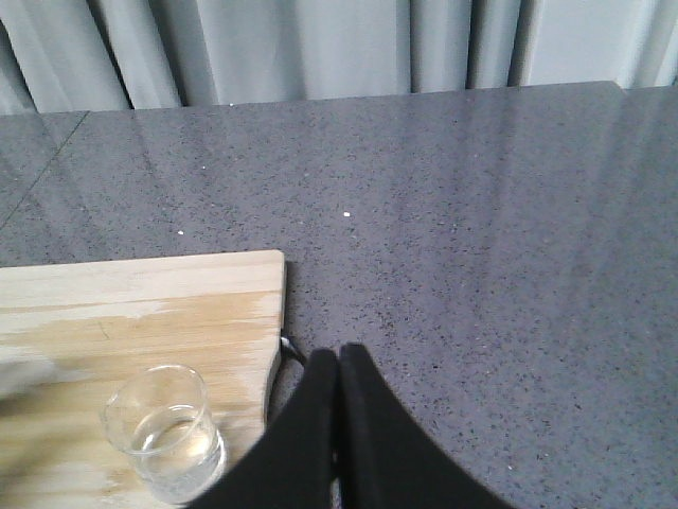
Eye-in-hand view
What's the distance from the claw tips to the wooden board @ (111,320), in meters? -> 0.308 meters.
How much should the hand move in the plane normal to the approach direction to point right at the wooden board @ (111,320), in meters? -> Left by 0.164 meters / down by 0.113 meters.
